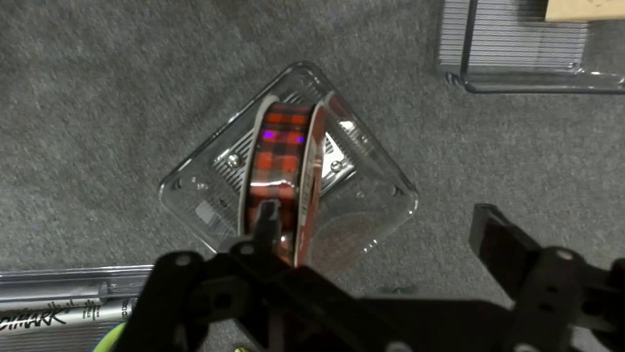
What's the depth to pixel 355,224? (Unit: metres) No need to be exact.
0.27
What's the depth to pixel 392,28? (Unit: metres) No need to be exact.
0.24
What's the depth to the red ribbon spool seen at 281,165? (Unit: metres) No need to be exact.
0.15
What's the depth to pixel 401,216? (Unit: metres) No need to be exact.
0.27
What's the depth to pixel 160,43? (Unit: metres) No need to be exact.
0.23
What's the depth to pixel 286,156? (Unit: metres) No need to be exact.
0.16
